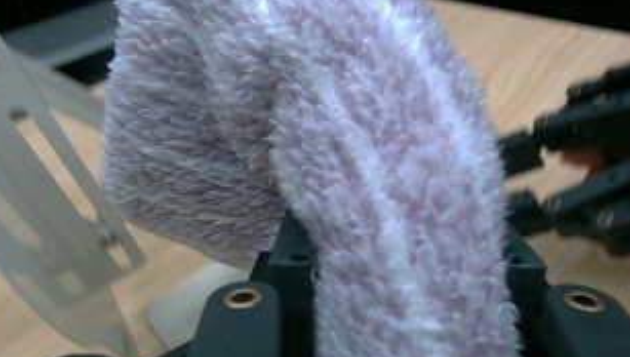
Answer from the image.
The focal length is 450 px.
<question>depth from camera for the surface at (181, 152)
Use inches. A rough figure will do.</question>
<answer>approx. 5 inches</answer>
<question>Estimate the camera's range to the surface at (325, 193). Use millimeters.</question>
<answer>approx. 80 millimeters</answer>
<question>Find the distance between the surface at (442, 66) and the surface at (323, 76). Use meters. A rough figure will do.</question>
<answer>approx. 0.02 meters</answer>
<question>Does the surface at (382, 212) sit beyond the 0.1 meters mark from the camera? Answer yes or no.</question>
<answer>no</answer>
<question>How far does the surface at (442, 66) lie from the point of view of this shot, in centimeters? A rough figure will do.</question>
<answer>approx. 8 centimeters</answer>
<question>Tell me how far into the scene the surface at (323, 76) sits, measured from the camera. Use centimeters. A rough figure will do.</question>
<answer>approx. 8 centimeters</answer>
